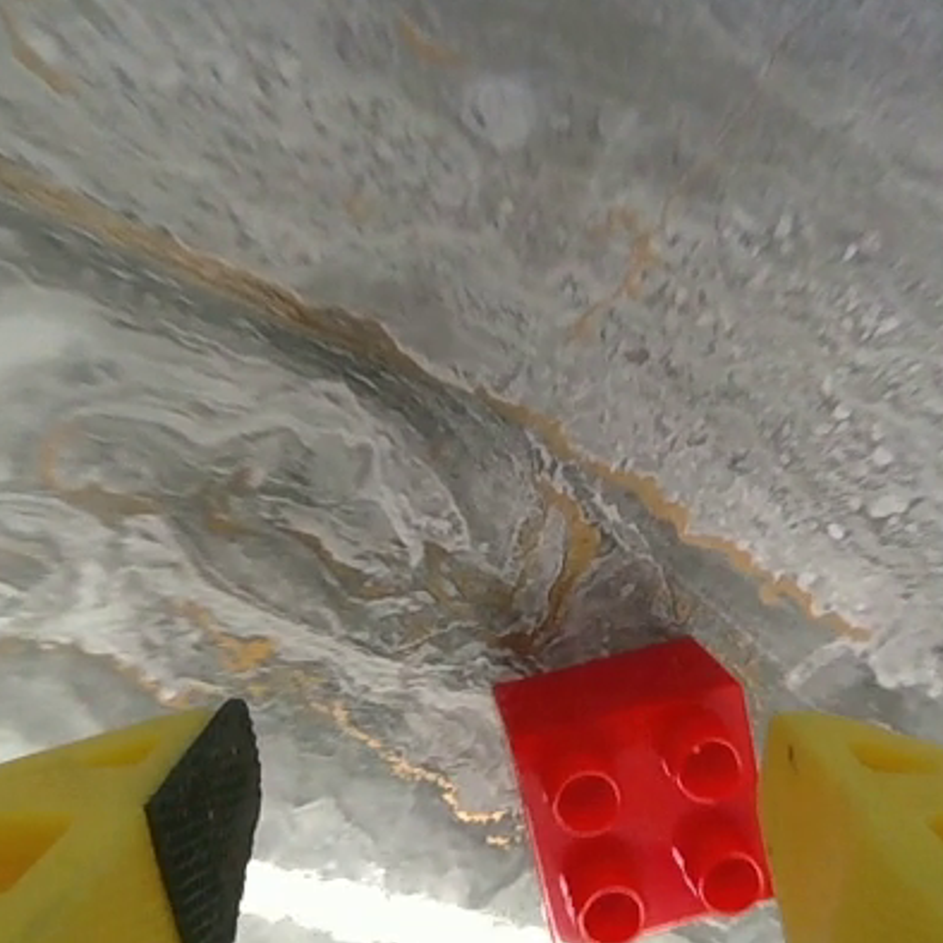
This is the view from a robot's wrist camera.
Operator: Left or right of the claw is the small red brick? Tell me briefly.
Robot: The small red brick is positioned to the gripper's right.
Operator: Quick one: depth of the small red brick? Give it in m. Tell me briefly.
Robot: The camera is separated from the small red brick by 0.123 meters.
